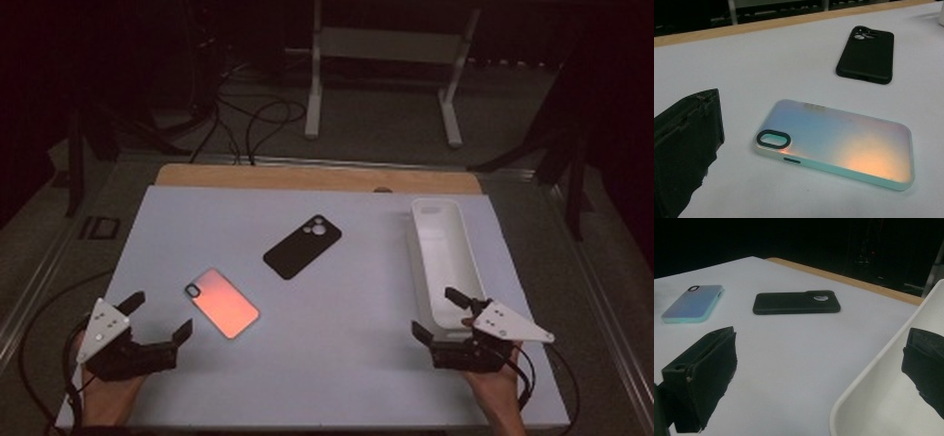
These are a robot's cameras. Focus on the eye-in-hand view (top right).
[request] Check the length of the iridescent phone case at pixel (x=836, y=141).
A) 488 mm B) 267 mm C) 146 mm
[reply] C) 146 mm
[request] camera to the black phone case at pixel (x=865, y=55) distance pls
A) 711 mm B) 1434 mm C) 352 mm D) 175 mm
[reply] C) 352 mm
